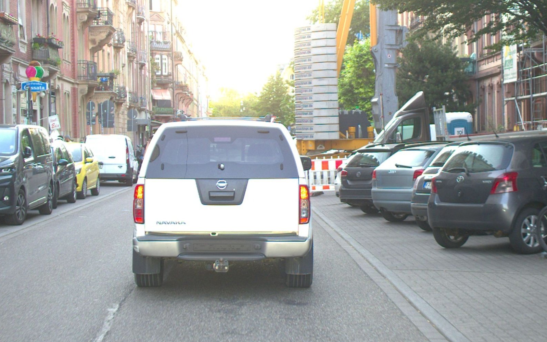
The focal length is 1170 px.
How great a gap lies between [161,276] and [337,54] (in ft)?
98.7

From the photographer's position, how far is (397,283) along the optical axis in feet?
42.0

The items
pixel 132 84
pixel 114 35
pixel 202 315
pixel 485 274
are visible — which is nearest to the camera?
pixel 202 315

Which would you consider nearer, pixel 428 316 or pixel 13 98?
pixel 428 316

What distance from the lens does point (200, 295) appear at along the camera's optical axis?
11.7 meters

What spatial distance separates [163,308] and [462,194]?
594 centimetres

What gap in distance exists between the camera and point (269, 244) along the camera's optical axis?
11066mm

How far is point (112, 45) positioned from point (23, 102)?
2337 cm

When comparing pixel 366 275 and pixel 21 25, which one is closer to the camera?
pixel 366 275

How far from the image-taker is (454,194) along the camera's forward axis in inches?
618

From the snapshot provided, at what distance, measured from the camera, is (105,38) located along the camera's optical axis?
203 ft

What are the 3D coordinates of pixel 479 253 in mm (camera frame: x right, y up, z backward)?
(2690, -1075, -15372)

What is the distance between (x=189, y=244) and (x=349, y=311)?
1630mm

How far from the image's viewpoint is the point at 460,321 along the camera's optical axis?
32.8ft

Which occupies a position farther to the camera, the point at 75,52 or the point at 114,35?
the point at 114,35

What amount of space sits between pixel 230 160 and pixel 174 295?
1.76 m

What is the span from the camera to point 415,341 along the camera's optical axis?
9.18m

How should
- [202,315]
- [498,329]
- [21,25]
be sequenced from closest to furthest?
[498,329], [202,315], [21,25]

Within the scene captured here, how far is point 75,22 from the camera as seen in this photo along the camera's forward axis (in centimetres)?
5448

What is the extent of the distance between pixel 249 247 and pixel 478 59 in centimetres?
4724

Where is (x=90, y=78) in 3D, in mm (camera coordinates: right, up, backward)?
(-8918, 4484, -57133)

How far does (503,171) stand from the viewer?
49.6ft

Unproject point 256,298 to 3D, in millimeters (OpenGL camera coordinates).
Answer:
(-164, -1243, -11523)
